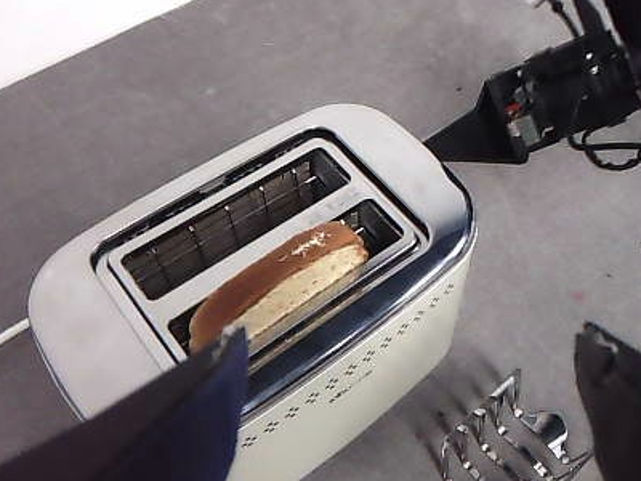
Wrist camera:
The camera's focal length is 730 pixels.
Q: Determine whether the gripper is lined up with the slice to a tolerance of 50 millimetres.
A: no
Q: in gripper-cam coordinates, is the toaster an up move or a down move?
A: Down, in its own frame.
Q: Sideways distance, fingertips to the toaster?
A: Approximately 33 millimetres left.
